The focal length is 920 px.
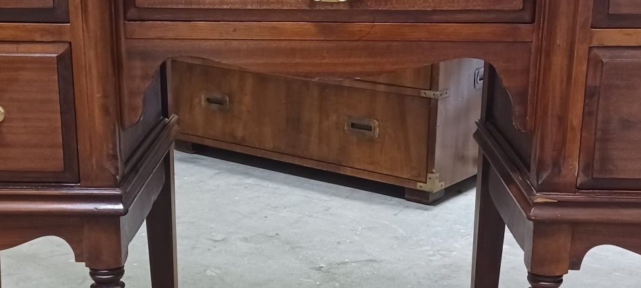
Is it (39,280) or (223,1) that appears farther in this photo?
(39,280)

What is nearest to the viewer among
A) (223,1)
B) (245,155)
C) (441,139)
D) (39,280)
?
(223,1)

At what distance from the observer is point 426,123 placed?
291 cm

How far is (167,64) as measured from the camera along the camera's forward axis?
167cm

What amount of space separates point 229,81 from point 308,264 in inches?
45.2

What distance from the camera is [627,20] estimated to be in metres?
1.15

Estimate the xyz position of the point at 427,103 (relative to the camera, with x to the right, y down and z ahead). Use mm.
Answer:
(334, -124, 2900)

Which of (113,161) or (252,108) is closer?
(113,161)

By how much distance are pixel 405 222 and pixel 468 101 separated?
528mm

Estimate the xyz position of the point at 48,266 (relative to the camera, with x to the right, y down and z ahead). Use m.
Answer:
(-0.70, 0.31, 2.33)

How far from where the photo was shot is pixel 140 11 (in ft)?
3.88

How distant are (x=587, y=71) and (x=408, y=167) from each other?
1797mm

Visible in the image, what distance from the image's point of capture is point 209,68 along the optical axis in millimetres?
3397

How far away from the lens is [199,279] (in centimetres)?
226

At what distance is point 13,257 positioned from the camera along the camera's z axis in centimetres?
239

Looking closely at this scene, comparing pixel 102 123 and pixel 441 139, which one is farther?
pixel 441 139

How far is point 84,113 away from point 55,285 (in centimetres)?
115

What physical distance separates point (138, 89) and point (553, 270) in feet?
1.97

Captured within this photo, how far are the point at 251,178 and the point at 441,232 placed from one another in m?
0.81

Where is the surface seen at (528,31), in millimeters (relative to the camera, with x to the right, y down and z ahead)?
(264, -143, 1188)

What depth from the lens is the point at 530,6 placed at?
3.88 feet

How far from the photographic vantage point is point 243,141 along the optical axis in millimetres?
3362

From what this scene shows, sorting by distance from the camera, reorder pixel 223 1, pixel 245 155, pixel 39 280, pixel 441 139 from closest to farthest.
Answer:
pixel 223 1, pixel 39 280, pixel 441 139, pixel 245 155
